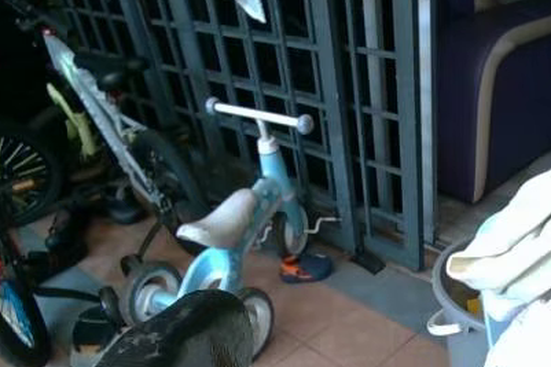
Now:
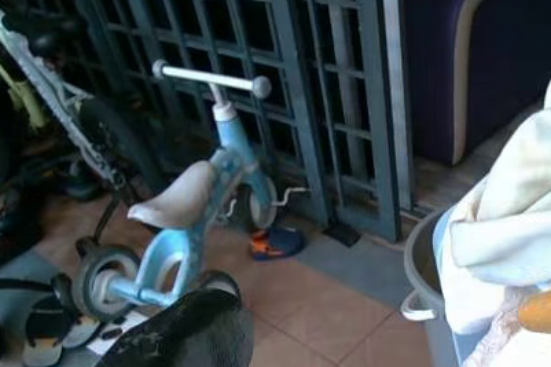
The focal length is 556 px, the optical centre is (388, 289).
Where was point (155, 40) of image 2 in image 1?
[205, 80]
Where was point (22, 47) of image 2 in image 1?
[87, 83]
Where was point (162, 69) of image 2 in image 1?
[214, 105]
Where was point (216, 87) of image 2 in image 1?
[262, 123]
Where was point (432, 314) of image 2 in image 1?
[458, 328]
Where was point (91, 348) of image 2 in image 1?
hidden
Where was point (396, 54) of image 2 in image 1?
[427, 100]
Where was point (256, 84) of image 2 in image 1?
[300, 121]
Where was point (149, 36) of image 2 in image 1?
[199, 77]
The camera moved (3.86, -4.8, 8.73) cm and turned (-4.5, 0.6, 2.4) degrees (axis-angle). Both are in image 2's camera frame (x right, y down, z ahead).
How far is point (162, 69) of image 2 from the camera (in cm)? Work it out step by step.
Match in image 1: (214, 105)
Lens distortion: small
Without the rotation = (214, 105) rotated by (4.5, -0.6, -2.4) degrees = (194, 62)
Parallax in x = 194 − 162 = 32 px
Pixels from centre = 194 − 388 = -194 px
Depth = (focal length × move right − pixels from centre × move ahead) / parallax = (556 × 3.86 − (-194) × 8.73) / 32 = (2146.16 − (-1693.62)) / 32 = 3839.78 / 32 = 120.0 cm
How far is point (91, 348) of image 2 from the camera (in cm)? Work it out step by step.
Match in image 1: hidden, so can't triangulate
Depth ≈ 117.6 cm
